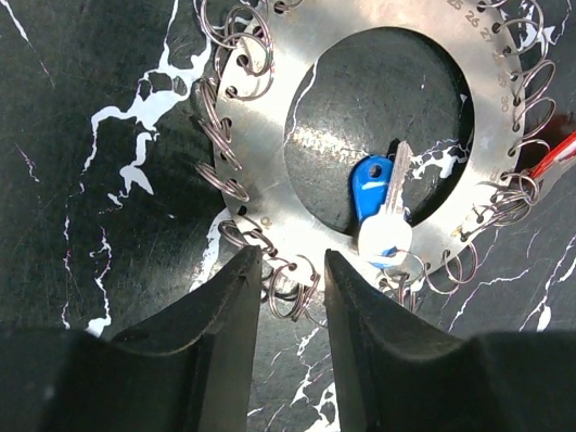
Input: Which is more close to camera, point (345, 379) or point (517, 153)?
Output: Point (345, 379).
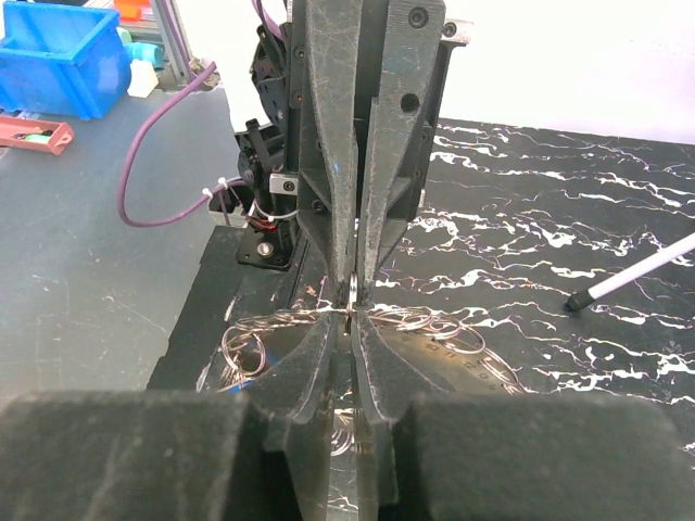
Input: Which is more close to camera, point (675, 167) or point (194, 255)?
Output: Point (194, 255).
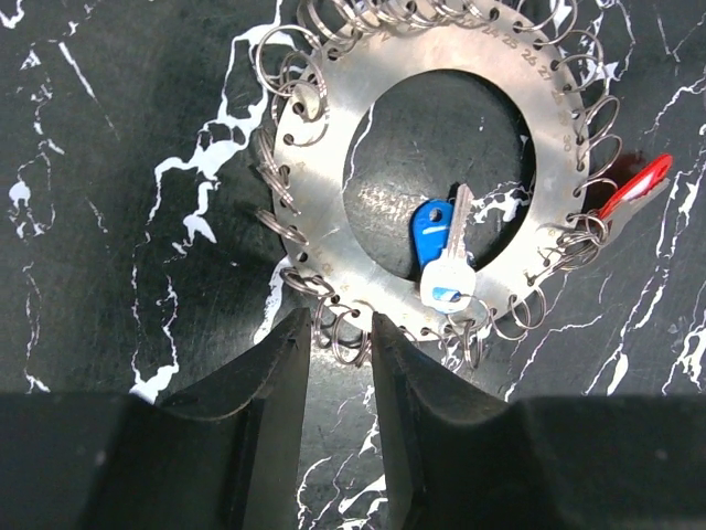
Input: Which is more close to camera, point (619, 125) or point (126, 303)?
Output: Point (126, 303).
